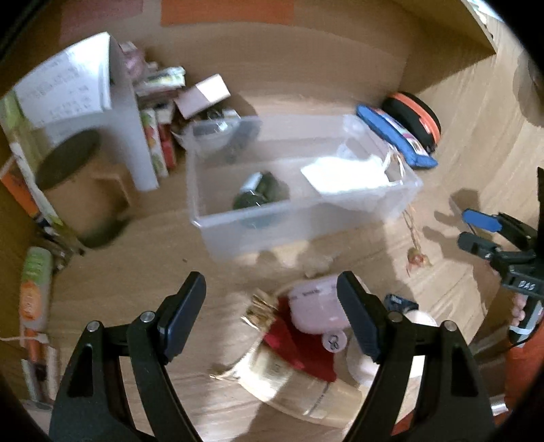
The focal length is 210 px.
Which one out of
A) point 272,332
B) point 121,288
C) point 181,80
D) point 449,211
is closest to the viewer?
point 272,332

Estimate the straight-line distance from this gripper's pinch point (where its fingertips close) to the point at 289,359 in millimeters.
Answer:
70

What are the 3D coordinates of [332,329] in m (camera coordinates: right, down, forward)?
(0.044, 0.081, 0.134)

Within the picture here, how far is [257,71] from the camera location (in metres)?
0.293

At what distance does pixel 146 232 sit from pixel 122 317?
0.104 meters

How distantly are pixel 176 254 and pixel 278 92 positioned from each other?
0.327 m

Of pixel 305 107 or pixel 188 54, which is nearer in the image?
pixel 188 54

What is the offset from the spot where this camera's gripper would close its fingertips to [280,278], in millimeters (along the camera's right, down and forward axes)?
(8, 24, 71)

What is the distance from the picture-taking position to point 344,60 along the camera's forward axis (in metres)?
0.311

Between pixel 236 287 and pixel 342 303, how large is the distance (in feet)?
0.391

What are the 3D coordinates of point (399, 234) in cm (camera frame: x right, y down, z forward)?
(17.7, 2.1, 25.3)

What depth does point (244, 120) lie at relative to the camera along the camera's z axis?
0.250 meters

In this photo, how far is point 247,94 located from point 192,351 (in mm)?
381

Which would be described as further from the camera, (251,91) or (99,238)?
(251,91)

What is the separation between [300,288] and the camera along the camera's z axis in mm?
147

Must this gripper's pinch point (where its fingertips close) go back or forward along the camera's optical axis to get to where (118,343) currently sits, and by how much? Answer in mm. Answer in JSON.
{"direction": "back", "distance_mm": 77}

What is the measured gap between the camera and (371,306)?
0.244ft

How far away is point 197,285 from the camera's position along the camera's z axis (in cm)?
9.5

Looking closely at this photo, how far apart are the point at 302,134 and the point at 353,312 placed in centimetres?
27.4

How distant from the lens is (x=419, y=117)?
313 millimetres

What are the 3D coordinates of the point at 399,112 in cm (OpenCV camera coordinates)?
(27.6, -23.5, 34.8)

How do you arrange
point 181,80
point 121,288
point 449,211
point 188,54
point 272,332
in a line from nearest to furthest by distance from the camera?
1. point 272,332
2. point 121,288
3. point 181,80
4. point 188,54
5. point 449,211

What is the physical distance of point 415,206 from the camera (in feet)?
0.969

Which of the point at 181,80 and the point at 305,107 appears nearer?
the point at 181,80

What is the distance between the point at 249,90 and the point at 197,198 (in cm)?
26.6

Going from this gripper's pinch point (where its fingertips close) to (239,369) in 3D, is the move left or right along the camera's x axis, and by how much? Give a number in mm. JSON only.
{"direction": "left", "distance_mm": 24}

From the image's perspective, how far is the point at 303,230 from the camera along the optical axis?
0.209 meters
